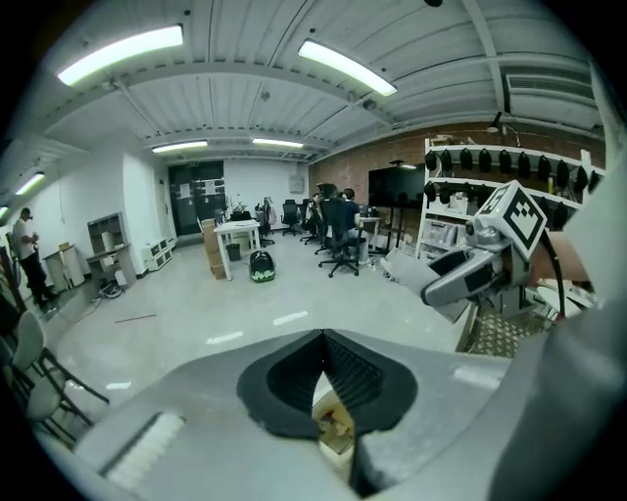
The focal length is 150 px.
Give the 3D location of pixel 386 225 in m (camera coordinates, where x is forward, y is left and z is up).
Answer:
(2.564, -1.243, 0.567)

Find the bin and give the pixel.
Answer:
(334,427)

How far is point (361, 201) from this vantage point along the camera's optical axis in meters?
3.396

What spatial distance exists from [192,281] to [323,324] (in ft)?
6.838

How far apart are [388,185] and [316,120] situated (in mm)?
2081

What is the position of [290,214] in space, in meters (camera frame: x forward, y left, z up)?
(4.672, 0.929, 1.352)

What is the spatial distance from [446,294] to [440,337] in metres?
1.447

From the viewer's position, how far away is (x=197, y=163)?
3382 mm

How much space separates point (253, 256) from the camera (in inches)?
74.70

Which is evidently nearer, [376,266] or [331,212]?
[331,212]

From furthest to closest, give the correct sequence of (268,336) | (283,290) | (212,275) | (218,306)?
(212,275) > (283,290) > (218,306) > (268,336)

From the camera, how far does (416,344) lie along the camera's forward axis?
971mm

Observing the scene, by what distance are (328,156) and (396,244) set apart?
3.244 metres

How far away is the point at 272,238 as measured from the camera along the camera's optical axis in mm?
4392

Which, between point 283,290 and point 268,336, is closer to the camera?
point 268,336

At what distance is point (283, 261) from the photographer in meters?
2.628

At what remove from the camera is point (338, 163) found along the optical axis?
12.391 feet

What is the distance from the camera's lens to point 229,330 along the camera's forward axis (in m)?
1.124
